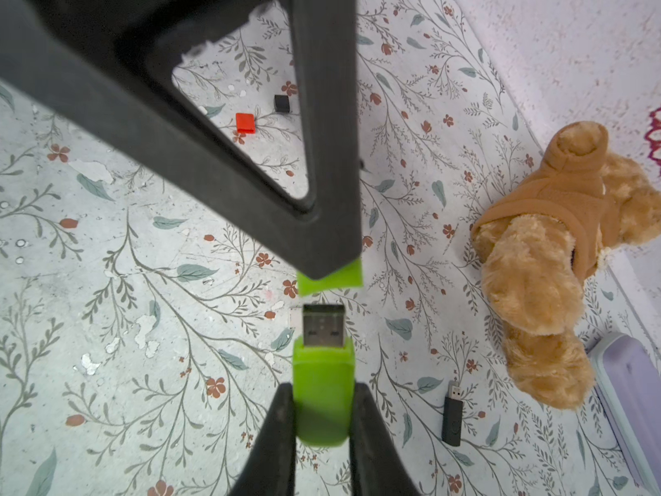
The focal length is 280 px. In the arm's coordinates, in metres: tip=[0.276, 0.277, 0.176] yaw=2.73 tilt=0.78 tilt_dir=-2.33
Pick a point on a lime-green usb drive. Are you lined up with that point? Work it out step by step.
Lime-green usb drive: pixel (323, 394)
Where the gripper would land, going straight down: (324, 401)
Error right in the picture ≈ -0.004 m
Error up in the picture ≈ 0.005 m
Picture right, in the arm's axes = (cos(yaw), sin(yaw)) = (cos(2.73), sin(2.73)) = (-0.916, 0.400)
Picture up, in the arm's axes = (-sin(yaw), cos(yaw)) = (-0.400, -0.916)
Move = error right × picture right + error up × picture up = -0.004 × (-0.916, 0.400) + 0.005 × (-0.400, -0.916) = (0.002, -0.006) m
New position = tip + move = (0.276, 0.277) + (0.002, -0.006) = (0.278, 0.271) m
Distance to move = √(0.002² + (-0.006)²) = 0.006 m
Lined up (within 0.02 m)? 0.006 < 0.02, so yes
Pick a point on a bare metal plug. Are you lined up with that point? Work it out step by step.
Bare metal plug: pixel (323, 324)
Where the gripper would land, going straight down: (324, 401)
Error right in the picture ≈ -0.006 m
Error up in the picture ≈ 0.024 m
Picture right, in the arm's axes = (cos(yaw), sin(yaw)) = (cos(2.73), sin(2.73)) = (-0.916, 0.400)
Picture up, in the arm's axes = (-sin(yaw), cos(yaw)) = (-0.400, -0.916)
Move = error right × picture right + error up × picture up = -0.006 × (-0.916, 0.400) + 0.024 × (-0.400, -0.916) = (-0.004, -0.024) m
New position = tip + move = (0.276, 0.277) + (-0.004, -0.024) = (0.272, 0.253) m
Distance to move = √((-0.004)² + (-0.024)²) = 0.024 m
Lined up (within 0.02 m)? 0.024 ≥ 0.02, so no
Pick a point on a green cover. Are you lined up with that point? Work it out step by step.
Green cover: pixel (330, 278)
Where the gripper would land, going straight down: (324, 401)
Error right in the picture ≈ -0.009 m (as if seen from straight overhead; perspective puts the point's pixel right of the landing spot)
Error up in the picture ≈ 0.034 m
Picture right, in the arm's axes = (cos(yaw), sin(yaw)) = (cos(2.73), sin(2.73)) = (-0.916, 0.400)
Picture up, in the arm's axes = (-sin(yaw), cos(yaw)) = (-0.400, -0.916)
Move = error right × picture right + error up × picture up = -0.009 × (-0.916, 0.400) + 0.034 × (-0.400, -0.916) = (-0.005, -0.035) m
New position = tip + move = (0.276, 0.277) + (-0.005, -0.035) = (0.271, 0.242) m
Distance to move = √((-0.005)² + (-0.035)²) = 0.035 m
Lined up (within 0.02 m)? 0.035 ≥ 0.02, so no
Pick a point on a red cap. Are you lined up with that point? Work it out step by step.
Red cap: pixel (245, 122)
Where the gripper would land, going straight down: (324, 401)
Error right in the picture ≈ -0.033 m
Error up in the picture ≈ 0.198 m
Picture right, in the arm's axes = (cos(yaw), sin(yaw)) = (cos(2.73), sin(2.73)) = (-0.916, 0.400)
Picture up, in the arm's axes = (-sin(yaw), cos(yaw)) = (-0.400, -0.916)
Move = error right × picture right + error up × picture up = -0.033 × (-0.916, 0.400) + 0.198 × (-0.400, -0.916) = (-0.049, -0.195) m
New position = tip + move = (0.276, 0.277) + (-0.049, -0.195) = (0.227, 0.082) m
Distance to move = √((-0.049)² + (-0.195)²) = 0.201 m
Lined up (within 0.02 m)? 0.201 ≥ 0.02, so no
